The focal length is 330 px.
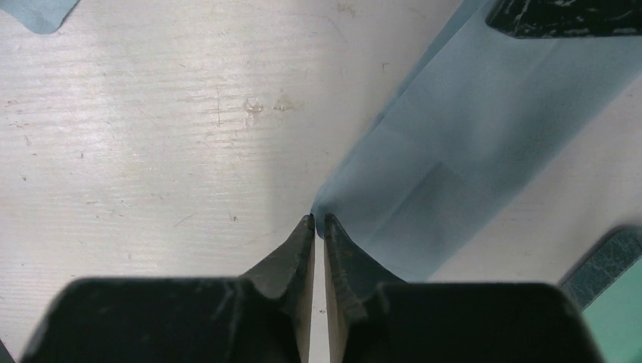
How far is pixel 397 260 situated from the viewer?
162 mm

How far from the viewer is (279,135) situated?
140 mm

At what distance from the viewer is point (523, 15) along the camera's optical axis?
0.102 m

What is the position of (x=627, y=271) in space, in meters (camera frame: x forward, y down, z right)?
(0.136, 0.038, 0.130)

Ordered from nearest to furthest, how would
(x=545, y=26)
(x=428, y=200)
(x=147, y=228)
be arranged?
(x=545, y=26)
(x=428, y=200)
(x=147, y=228)

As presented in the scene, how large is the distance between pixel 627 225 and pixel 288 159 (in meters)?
0.154

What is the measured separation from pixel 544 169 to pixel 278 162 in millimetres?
113

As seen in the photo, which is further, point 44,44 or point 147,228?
point 147,228

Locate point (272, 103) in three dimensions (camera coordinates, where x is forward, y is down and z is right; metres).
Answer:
(0.135, -0.032, -0.019)

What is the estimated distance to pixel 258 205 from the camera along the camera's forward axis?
0.510 ft

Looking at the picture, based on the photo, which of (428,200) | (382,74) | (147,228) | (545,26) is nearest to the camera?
(545,26)

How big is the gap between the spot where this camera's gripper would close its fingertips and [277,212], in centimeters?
2.0

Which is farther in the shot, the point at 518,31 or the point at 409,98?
the point at 409,98

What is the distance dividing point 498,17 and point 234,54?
0.316 feet

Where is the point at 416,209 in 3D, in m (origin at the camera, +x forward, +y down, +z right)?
(0.149, 0.013, 0.044)

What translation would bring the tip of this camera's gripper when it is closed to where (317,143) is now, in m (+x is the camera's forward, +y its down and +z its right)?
(-0.009, -0.034, 0.001)

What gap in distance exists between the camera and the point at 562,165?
0.441 ft

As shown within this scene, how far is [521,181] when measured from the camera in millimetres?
139

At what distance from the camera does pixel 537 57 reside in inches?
4.66

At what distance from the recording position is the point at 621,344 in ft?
0.545

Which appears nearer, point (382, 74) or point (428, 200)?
point (382, 74)

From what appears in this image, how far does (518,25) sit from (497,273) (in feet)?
0.372

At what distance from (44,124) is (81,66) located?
36 millimetres

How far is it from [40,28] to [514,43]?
0.182 meters

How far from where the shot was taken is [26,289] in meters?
0.194

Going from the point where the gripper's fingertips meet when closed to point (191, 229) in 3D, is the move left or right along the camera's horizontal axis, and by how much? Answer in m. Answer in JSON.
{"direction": "left", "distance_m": 0.063}

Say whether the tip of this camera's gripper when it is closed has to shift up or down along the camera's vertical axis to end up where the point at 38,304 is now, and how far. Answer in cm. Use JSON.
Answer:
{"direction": "down", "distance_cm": 5.8}
